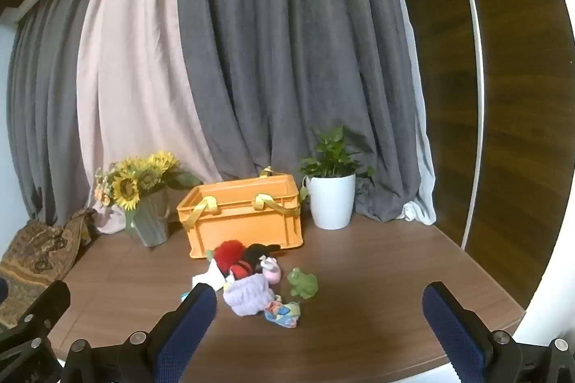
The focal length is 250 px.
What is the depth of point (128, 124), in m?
0.585
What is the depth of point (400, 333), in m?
0.349
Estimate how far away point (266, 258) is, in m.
0.492
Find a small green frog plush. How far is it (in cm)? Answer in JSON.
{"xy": [305, 283], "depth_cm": 44.4}
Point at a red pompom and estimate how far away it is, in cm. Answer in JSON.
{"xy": [230, 250], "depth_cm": 49.0}
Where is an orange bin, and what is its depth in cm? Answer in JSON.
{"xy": [248, 210], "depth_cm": 53.9}
